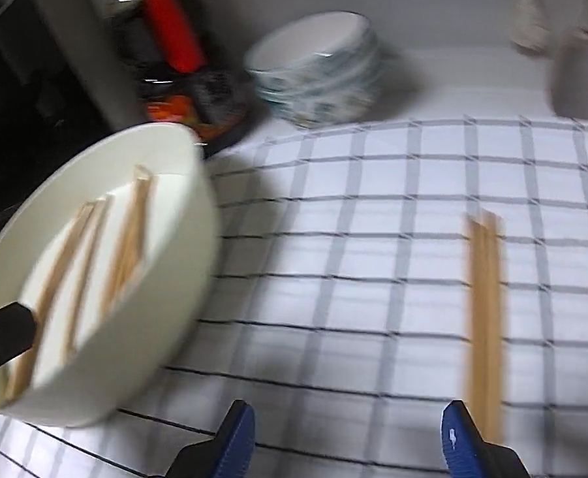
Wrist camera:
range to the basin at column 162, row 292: 236 mm.
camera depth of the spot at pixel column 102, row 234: 374 mm.
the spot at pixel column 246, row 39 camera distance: 435 mm.
